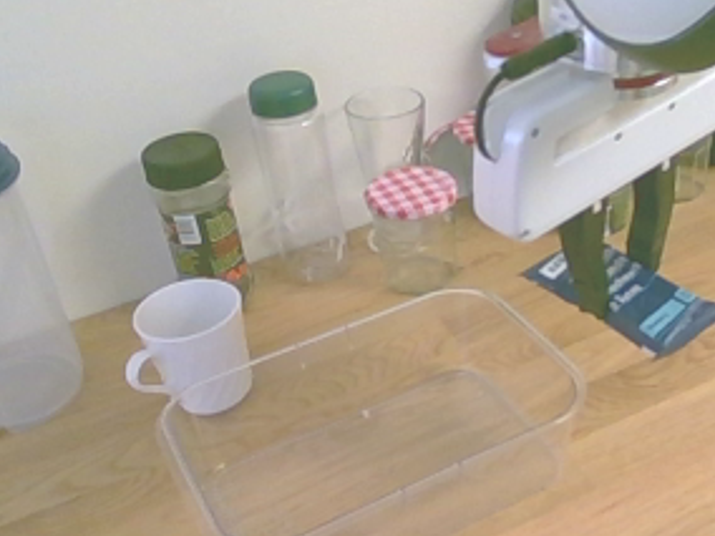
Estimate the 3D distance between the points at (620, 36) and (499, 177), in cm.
14.1
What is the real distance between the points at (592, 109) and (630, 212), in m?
0.121
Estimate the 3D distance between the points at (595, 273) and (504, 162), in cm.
12.1
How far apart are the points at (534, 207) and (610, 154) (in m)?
0.057
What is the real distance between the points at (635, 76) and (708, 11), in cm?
15.1
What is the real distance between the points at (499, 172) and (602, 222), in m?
0.095
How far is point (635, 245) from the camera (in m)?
0.626
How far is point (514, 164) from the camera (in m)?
0.488
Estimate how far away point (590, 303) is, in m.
0.616
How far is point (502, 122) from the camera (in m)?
0.486
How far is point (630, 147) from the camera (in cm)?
54.2
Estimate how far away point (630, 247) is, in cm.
63.1
